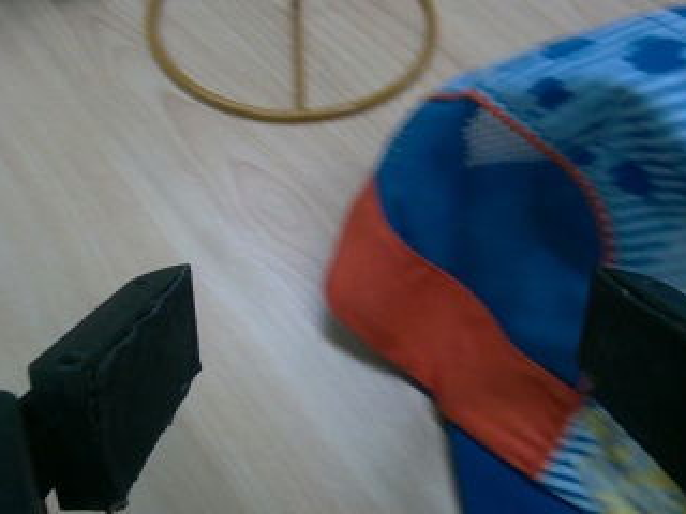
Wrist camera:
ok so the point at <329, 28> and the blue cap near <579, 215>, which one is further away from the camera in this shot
I think the point at <329, 28>.

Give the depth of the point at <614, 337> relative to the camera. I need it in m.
Approximately 0.080 m.

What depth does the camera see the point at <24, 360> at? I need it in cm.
16.9 cm, roughly.

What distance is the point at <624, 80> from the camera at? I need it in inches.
Roughly 4.2 in from the viewpoint.

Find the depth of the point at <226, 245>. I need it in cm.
Maybe 19.5 cm.

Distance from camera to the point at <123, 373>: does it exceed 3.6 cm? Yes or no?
yes

